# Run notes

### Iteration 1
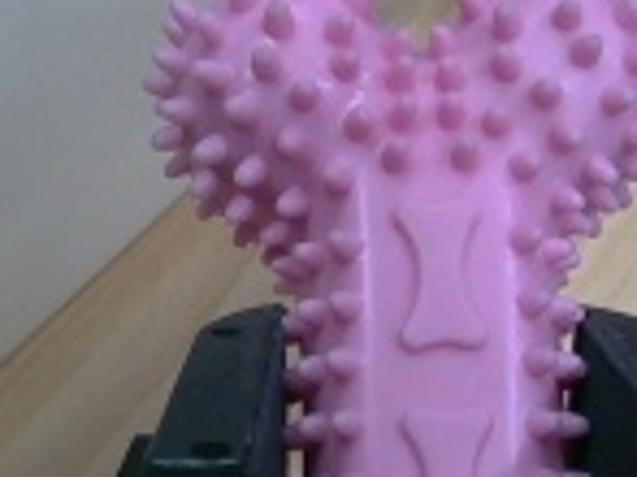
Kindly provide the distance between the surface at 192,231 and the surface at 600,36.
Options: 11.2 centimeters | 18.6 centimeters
18.6 centimeters
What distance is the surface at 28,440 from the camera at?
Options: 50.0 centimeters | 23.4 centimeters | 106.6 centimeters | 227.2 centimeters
23.4 centimeters
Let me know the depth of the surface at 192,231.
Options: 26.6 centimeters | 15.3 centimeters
26.6 centimeters
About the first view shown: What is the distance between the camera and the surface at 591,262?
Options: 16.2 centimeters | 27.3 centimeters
27.3 centimeters

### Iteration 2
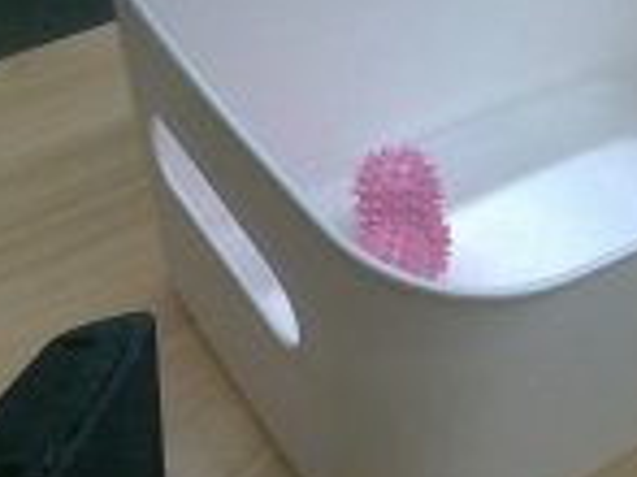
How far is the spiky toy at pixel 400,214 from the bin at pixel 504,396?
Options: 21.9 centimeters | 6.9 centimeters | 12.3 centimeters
12.3 centimeters
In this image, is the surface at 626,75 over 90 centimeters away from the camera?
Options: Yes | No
No
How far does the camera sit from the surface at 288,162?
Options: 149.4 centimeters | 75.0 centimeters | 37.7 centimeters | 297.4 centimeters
37.7 centimeters
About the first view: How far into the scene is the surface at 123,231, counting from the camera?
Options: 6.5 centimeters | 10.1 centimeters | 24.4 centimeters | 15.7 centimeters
24.4 centimeters
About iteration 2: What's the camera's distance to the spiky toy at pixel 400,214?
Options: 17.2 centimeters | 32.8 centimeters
32.8 centimeters
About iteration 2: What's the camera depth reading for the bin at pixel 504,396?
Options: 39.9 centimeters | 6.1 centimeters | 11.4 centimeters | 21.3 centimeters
21.3 centimeters
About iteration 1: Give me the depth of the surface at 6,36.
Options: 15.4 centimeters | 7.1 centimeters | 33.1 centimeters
15.4 centimeters
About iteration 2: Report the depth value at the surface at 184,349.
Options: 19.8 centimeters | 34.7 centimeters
34.7 centimeters
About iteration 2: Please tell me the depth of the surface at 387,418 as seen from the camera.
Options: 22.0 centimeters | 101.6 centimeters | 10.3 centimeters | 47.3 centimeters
22.0 centimeters
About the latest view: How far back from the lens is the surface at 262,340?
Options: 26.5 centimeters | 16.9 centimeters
26.5 centimeters
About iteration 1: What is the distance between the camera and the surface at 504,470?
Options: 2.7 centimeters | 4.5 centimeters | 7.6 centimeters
7.6 centimeters
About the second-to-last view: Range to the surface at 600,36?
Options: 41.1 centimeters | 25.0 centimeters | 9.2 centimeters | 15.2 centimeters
9.2 centimeters
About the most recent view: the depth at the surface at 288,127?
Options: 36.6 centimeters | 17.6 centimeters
36.6 centimeters
